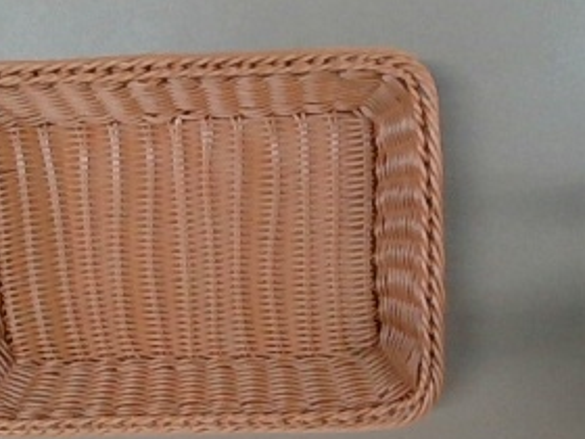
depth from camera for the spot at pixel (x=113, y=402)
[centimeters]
55.4 cm
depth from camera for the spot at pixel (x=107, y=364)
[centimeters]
58.7 cm
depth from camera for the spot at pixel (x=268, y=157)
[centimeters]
57.3 cm
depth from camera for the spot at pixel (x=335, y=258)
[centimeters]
57.9 cm
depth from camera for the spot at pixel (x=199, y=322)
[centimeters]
58.6 cm
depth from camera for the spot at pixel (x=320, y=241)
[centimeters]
57.8 cm
